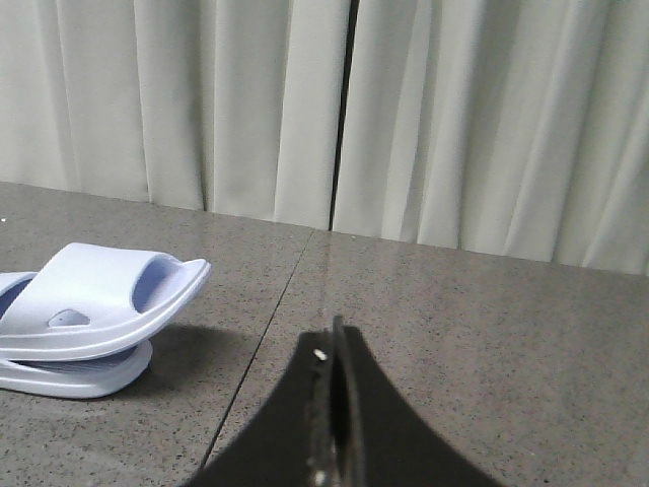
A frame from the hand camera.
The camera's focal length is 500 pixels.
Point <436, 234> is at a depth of 74 cm.
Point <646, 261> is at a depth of 72 cm.
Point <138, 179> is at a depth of 78 cm.
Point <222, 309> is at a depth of 52 cm.
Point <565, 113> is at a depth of 65 cm.
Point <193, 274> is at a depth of 40 cm.
